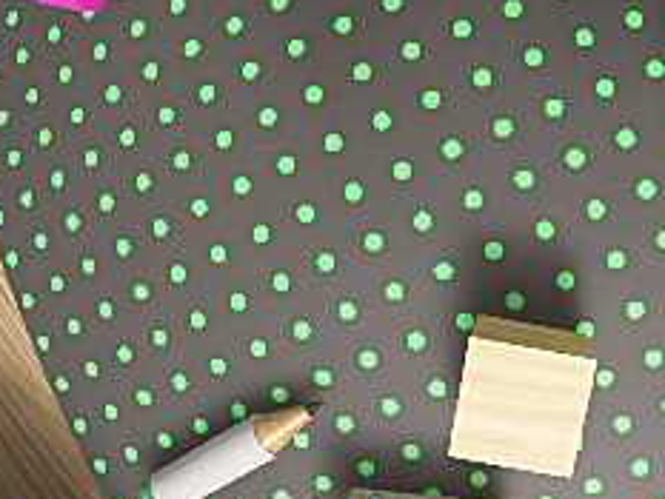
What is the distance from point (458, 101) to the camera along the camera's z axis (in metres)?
0.237

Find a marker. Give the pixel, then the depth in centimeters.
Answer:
(221, 460), 25.4 centimeters

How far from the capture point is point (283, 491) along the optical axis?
267 mm

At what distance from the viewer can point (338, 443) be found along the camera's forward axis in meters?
0.259

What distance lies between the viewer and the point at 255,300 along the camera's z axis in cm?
26.2

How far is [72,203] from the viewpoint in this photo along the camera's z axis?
28.0 cm

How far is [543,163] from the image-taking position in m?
0.231

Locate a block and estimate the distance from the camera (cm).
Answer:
(523,394), 20.2 cm
